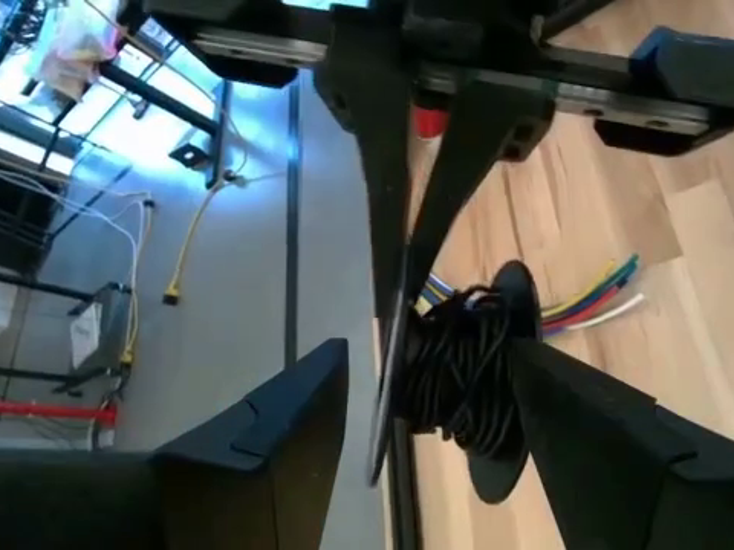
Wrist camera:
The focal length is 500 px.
Q1. Relative to the camera, is pixel (57,376) farther off than pixel (323,207)? Return a boolean.
A1. true

Q2. Which one's nearer, pixel (288,301) or pixel (162,317)?
A2. pixel (288,301)

Q3. Tell me the distance between the camera and pixel (162,145). I need it in m.
A3. 3.43

Q4. Is the gap between the camera and pixel (34,213) smaller than 2 meters? Return a boolean.
A4. false

Q5. Where along the depth axis is pixel (17,217), counting from the camera? I need it in m.
A5. 3.93

Q6. how far away is pixel (57,376) from pixel (323,207)
I need it in m.
A6. 2.03

